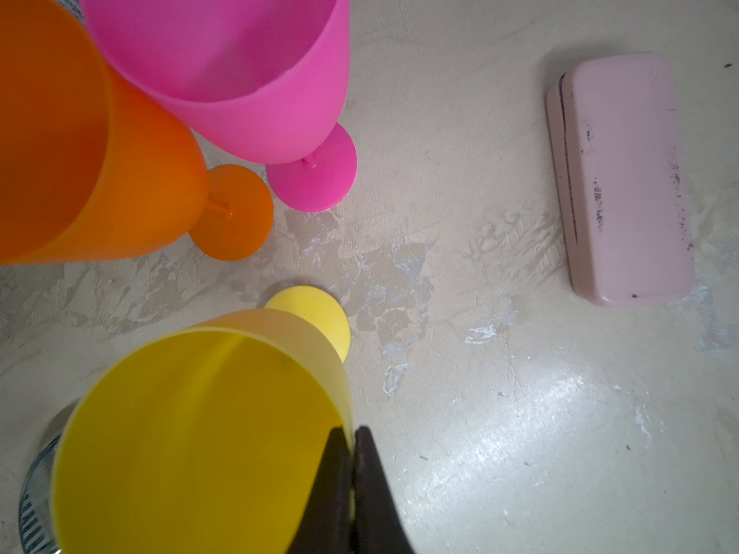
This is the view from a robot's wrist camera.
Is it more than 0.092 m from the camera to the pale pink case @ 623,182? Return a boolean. true
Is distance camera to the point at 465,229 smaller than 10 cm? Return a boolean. false
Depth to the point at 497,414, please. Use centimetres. ~25.5 cm
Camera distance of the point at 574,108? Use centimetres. ~22.4 cm
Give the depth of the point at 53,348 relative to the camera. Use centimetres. ~25.0 cm
